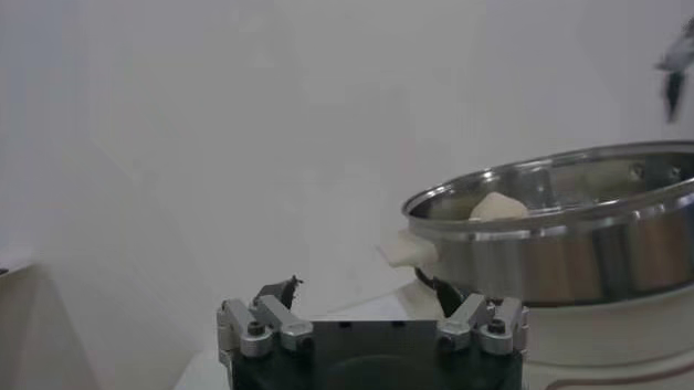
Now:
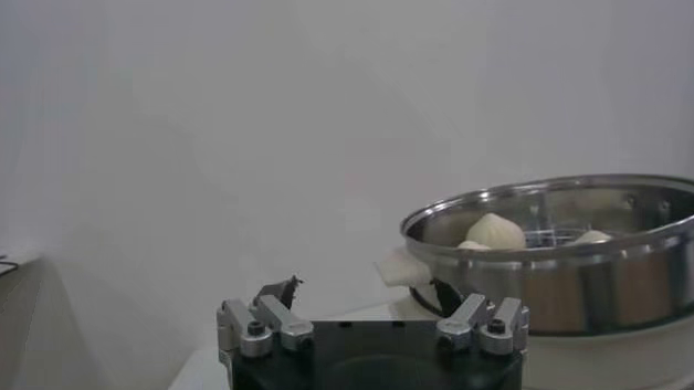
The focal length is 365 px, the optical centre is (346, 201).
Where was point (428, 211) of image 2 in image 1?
[430, 193]
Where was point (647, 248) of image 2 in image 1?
[661, 207]
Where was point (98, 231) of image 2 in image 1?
[92, 234]
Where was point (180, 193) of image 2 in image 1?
[175, 192]
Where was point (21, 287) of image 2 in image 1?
[15, 295]
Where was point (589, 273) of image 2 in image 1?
[601, 237]
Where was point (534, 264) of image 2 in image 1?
[543, 231]
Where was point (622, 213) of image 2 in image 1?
[630, 185]
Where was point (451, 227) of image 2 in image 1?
[454, 209]
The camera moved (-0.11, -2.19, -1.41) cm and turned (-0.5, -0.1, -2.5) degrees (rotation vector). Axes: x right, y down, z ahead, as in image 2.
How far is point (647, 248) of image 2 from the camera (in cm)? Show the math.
Match in image 1: (661, 207)
Lens distortion: small
With the camera's turn undone = (661, 207) rotated by (0.5, 0.1, 2.5) degrees = (662, 218)
Disparity in y = 218 − 248 = -30 px
Pixels from centre = 218 − 201 = 17 px
Depth = (focal length × move down − pixels from centre × move ahead) / disparity = (365 × (-2.19) − 17 × (-1.41)) / (-30) = (-799.35 − (-23.97)) / (-30) = -775.38 / (-30) = 25.8 cm
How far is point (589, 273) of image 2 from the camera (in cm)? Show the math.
Match in image 1: (601, 237)
Lens distortion: small
With the camera's turn undone = (601, 237) rotated by (0.5, 0.1, 2.5) degrees = (600, 245)
Disparity in y = 245 − 273 = -28 px
Pixels from centre = 245 − 201 = 44 px
Depth = (focal length × move down − pixels from centre × move ahead) / disparity = (365 × (-2.19) − 44 × (-1.41)) / (-28) = (-799.35 − (-62.04)) / (-28) = -737.31 / (-28) = 26.3 cm
